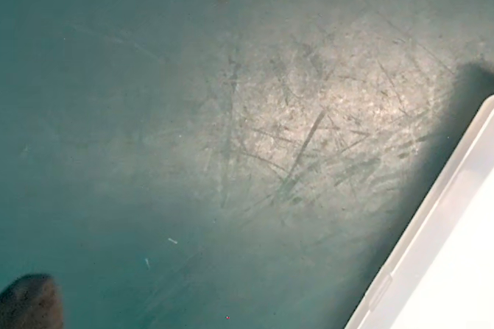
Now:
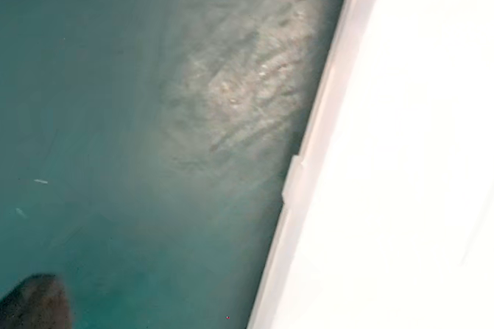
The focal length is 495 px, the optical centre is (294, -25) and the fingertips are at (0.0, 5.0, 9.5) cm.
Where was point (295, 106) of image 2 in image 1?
[390, 222]
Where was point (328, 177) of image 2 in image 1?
[418, 297]
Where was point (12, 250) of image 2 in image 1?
[127, 290]
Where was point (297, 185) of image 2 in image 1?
[383, 292]
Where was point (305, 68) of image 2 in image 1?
[406, 193]
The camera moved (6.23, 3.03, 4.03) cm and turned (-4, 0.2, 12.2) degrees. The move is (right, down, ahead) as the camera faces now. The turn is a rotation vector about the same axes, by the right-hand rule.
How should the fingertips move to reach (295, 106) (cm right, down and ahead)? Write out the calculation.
Match in image 1: (390, 222)
Lens distortion: small
With the camera's turn undone = (390, 222) rotated by (4, -0.2, -12.2) degrees = (430, 156)
Shift in x = 430 - 295 = 135 px
Pixels from centre = 430 - 294 = 136 px
Depth = (focal length × move right - pixels from centre × move ahead) / shift = (495 × 6.23 - 136 × 4.03) / 135 = (3083.85 - 548.08) / 135 = 2535.77 / 135 = 18.8 cm
Right of the camera ≈ 0.0 cm
Down from the camera ≈ 4.6 cm
Offset = (right, down, depth) - fingertips = (0.0, 4.6, 18.8) - (0.0, 5.0, 9.5) = (0.0, -0.4, 9.3) cm
Between the fingers? no
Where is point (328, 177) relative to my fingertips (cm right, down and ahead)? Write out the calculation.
Match in image 1: (418, 297)
Lens distortion: small
With the camera's turn undone = (418, 297) rotated by (4, -0.2, -12.2) degrees = (470, 218)
Shift in x = 470 - 328 = 142 px
Pixels from centre = 470 - 294 = 176 px
Depth = (focal length × move right - pixels from centre × move ahead) / shift = (495 × 6.23 - 176 × 4.03) / 142 = (3083.85 - 709.28) / 142 = 2374.57 / 142 = 16.7 cm
Right of the camera ≈ 1.2 cm
Down from the camera ≈ 6.4 cm
Offset = (right, down, depth) - fingertips = (1.2, 6.4, 16.7) - (0.0, 5.0, 9.5) = (1.2, 1.4, 7.2) cm
Between the fingers? no
